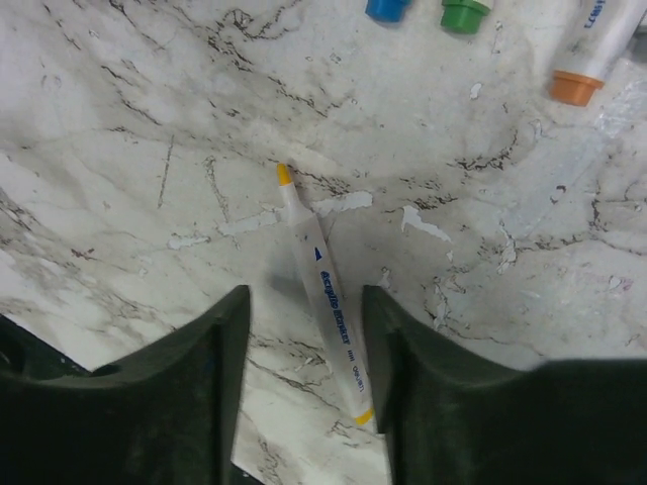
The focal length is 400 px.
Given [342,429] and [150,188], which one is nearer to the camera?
[150,188]

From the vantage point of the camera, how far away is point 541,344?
0.141 meters

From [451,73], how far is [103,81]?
0.410 ft

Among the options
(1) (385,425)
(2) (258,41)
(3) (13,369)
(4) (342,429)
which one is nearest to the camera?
(1) (385,425)

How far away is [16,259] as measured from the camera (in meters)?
0.201

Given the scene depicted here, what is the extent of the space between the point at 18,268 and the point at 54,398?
0.676ft

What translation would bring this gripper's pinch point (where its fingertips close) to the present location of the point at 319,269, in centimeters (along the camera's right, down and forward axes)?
(0.5, -0.9, 0.1)

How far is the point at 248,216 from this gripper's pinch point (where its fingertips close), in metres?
0.037

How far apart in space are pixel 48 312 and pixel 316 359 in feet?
0.493

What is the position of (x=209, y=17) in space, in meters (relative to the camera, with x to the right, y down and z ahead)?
(-0.038, -0.074, 0.129)

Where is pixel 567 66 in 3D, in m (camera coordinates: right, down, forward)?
(0.063, -0.046, 0.102)

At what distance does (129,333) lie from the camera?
0.199 m

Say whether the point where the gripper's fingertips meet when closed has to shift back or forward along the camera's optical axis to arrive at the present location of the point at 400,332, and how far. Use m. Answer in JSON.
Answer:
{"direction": "back", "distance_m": 0.053}

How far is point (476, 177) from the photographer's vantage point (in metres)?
0.126

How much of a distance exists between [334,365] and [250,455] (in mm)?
90

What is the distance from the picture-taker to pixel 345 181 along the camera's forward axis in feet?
0.453

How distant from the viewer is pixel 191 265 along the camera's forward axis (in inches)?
6.74

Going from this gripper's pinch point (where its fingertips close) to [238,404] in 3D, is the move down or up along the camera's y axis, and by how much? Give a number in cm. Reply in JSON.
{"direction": "down", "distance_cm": 3.1}

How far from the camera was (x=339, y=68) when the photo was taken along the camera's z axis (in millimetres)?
124

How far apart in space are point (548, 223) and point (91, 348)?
22.4cm

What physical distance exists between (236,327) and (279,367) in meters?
0.070

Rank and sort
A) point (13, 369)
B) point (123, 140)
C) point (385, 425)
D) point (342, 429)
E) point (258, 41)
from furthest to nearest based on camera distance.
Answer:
point (13, 369) > point (342, 429) > point (123, 140) > point (258, 41) > point (385, 425)

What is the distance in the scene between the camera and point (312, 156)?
138 mm

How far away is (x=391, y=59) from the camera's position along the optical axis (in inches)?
4.69

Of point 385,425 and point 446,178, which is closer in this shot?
point 385,425

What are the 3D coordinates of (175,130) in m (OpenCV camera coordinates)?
(-0.056, -0.042, 0.148)
